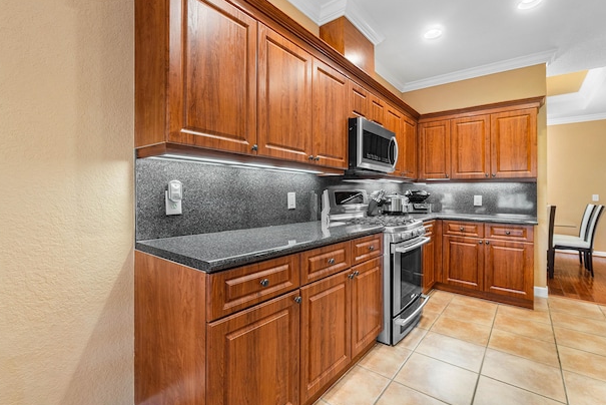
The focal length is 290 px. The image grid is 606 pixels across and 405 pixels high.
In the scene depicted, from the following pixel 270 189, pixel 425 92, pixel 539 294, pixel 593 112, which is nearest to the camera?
pixel 270 189

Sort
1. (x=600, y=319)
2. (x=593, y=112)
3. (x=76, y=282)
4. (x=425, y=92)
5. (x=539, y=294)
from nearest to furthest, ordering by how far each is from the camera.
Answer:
(x=76, y=282) < (x=600, y=319) < (x=539, y=294) < (x=425, y=92) < (x=593, y=112)

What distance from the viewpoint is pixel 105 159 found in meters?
1.39

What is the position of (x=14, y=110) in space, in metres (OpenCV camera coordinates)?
(-1.13, -0.36, 1.14)

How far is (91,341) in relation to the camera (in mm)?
1360

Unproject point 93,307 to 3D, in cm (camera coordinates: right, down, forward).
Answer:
(-97, 49, 137)

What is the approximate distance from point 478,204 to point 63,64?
13.7ft

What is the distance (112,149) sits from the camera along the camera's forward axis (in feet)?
4.65

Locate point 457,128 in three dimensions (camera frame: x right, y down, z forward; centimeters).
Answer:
(194, -92, 363)

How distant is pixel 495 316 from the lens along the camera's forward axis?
110 inches

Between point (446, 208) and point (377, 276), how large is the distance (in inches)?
93.6

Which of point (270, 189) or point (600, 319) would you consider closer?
point (270, 189)

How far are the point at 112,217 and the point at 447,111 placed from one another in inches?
148

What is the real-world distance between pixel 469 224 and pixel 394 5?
234cm

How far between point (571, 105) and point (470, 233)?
3776 millimetres

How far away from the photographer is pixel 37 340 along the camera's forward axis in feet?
3.96

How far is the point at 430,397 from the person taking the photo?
168cm

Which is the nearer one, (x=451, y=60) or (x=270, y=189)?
(x=270, y=189)

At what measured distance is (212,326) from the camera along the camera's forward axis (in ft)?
3.49

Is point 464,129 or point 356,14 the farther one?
point 464,129

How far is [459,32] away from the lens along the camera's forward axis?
9.18 feet

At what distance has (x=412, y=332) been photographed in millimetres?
2462

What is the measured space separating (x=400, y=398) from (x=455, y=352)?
2.40 feet
